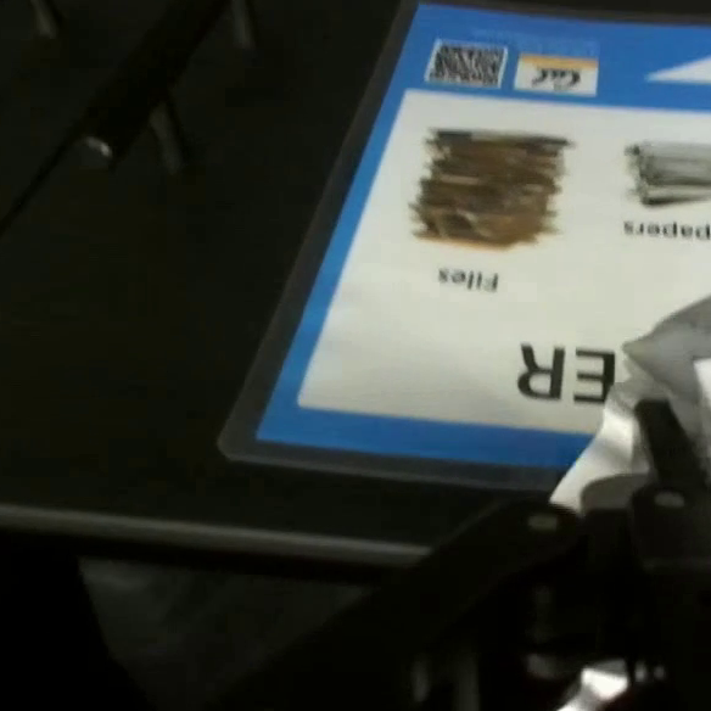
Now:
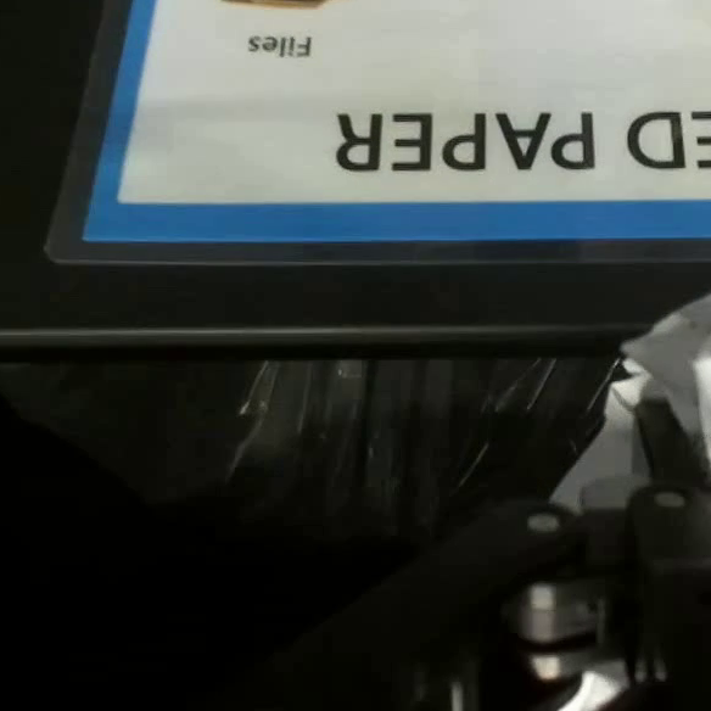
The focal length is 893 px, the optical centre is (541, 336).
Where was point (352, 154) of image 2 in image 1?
[534, 382]
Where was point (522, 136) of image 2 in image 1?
hidden
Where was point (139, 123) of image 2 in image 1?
[326, 336]
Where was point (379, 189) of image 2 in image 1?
[559, 417]
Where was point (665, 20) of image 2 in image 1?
out of view
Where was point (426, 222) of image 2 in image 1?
hidden
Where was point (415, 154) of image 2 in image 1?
[598, 388]
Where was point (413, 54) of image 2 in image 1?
[597, 297]
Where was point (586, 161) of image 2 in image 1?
out of view
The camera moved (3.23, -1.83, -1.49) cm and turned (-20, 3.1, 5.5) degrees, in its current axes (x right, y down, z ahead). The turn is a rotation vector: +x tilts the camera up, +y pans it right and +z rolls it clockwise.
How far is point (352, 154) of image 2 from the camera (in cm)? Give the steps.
In image 1: (534, 382)
Lens distortion: small
With the camera's turn undone = (534, 382) rotated by (20, -3.1, -5.5) degrees = (473, 65)
Disparity in x = 473 − 352 = 121 px
Pixels from centre = 473 − 541 = -68 px
Depth = (focal length × move right − pixels from centre × move ahead) / disparity = (893 × 3.23 − (-68) × (-1.49)) / 121 = (2884.39 − 101.32) / 121 = 2783.07 / 121 = 23.0 cm
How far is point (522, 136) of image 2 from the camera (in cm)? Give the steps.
In image 1: hidden, so can't triangulate
Depth by eye ≈ 23.5 cm
